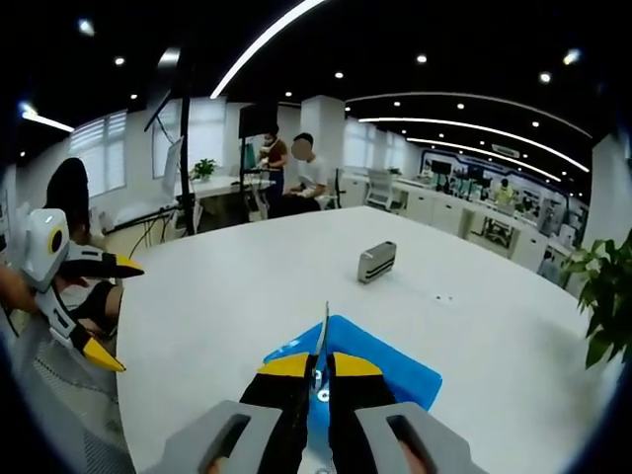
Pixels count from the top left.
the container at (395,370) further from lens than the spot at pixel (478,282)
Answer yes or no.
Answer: No
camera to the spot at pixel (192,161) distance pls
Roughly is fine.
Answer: 12 ft
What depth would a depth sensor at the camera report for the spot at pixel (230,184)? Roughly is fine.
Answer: 7 ft
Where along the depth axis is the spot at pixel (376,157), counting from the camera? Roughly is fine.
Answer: 19 ft
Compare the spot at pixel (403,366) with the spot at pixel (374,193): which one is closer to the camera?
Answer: The spot at pixel (403,366)
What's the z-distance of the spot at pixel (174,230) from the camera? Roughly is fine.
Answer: 6 ft
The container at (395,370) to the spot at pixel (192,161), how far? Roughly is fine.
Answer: 16 ft
